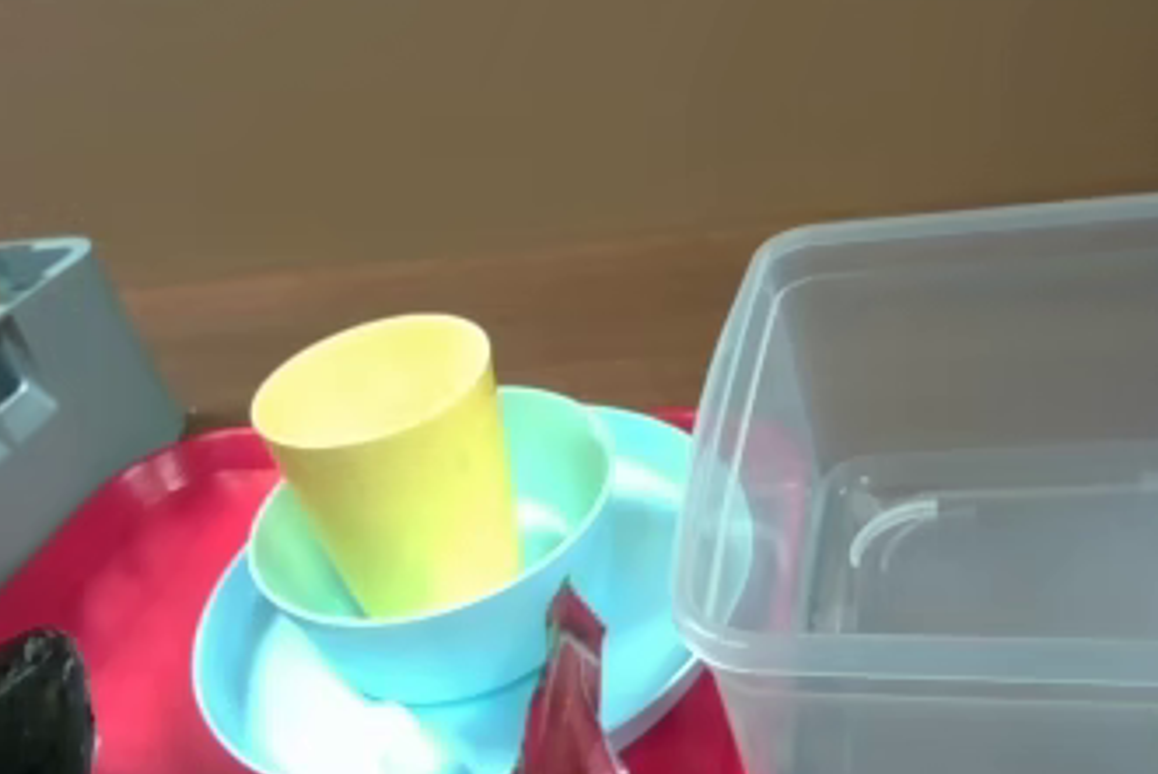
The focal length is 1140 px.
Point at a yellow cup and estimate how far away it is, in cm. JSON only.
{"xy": [428, 555], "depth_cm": 34.1}
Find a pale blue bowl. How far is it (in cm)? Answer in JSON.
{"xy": [414, 660], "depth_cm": 31.7}
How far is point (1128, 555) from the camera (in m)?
0.348
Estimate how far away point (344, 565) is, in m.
0.349
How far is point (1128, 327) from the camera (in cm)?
35.2
